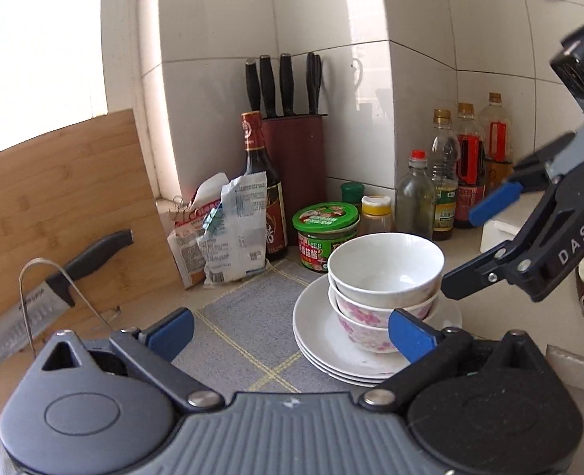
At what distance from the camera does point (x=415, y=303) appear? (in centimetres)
22.6
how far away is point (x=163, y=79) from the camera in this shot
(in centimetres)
40.1
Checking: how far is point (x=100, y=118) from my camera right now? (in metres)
0.323
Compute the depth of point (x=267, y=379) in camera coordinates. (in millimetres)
280
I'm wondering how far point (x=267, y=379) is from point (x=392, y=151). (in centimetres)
38.1
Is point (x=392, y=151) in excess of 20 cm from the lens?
yes
